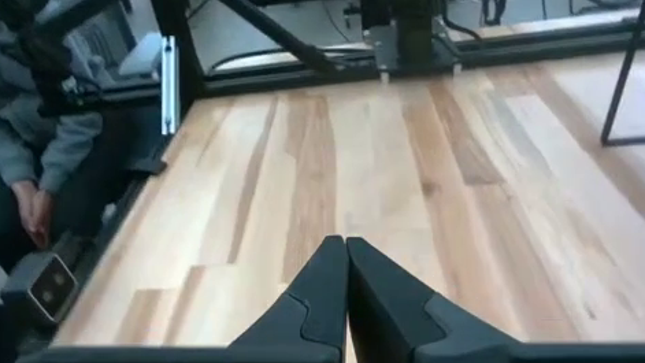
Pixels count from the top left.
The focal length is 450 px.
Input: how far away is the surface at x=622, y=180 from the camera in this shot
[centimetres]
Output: It's about 43.4 cm away.
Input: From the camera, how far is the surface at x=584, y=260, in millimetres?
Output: The camera is 361 mm from the surface at x=584, y=260.
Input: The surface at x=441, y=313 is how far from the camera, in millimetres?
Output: It's 69 mm away.
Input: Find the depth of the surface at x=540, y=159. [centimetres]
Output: Estimated at 47.6 cm.
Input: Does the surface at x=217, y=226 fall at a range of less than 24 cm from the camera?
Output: nope
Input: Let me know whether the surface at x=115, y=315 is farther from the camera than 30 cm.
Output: yep
